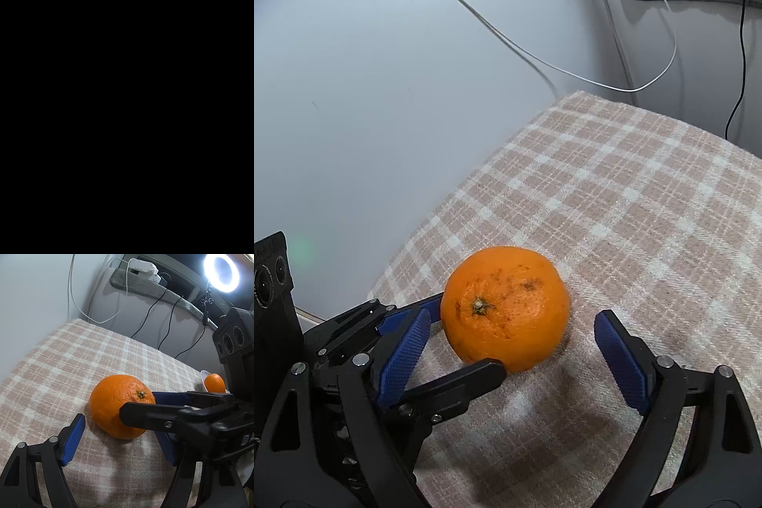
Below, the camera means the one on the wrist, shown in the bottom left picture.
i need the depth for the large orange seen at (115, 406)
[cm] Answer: Around 10.1 cm.
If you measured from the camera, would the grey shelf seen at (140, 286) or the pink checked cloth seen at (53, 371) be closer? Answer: I'd say the pink checked cloth.
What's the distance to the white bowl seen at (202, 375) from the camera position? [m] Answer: Somewhere near 0.294 m.
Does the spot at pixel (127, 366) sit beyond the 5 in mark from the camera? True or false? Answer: True
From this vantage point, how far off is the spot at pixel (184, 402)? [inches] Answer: The spot at pixel (184, 402) sits about 5.3 in away.
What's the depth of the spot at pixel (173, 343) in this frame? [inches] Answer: The camera is 19.9 in from the spot at pixel (173, 343).
